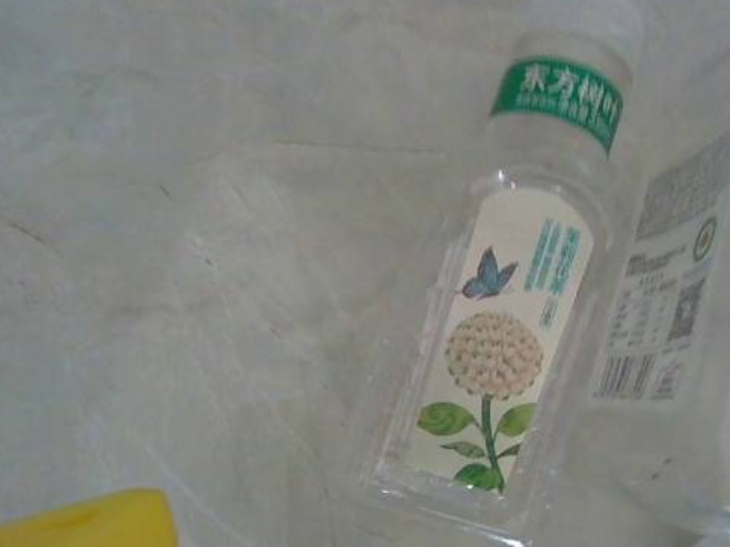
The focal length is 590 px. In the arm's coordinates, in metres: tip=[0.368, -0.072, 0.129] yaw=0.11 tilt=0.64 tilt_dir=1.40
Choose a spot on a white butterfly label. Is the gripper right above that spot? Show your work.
White butterfly label: pixel (530, 247)
Going straight down, the gripper lands at: (414, 473)
Error right in the picture ≈ 0.029 m
Error up in the picture ≈ 0.055 m
Picture right, in the arm's axes = (cos(yaw), sin(yaw)) = (cos(0.11), sin(0.11)) = (0.994, 0.110)
Picture up, in the arm's axes = (-sin(yaw), cos(yaw)) = (-0.110, 0.994)
Move = error right * picture right + error up * picture up = 0.029 * (0.994, 0.110) + 0.055 * (-0.110, 0.994) = (0.023, 0.058) m
New position = tip + move = (0.368, -0.072) + (0.023, 0.058) = (0.391, -0.014) m
Length of the move = sqrt(0.023^2 + 0.058^2) = 0.062 m
Lined up (within 0.02 m)? 0.062 >= 0.02, so no
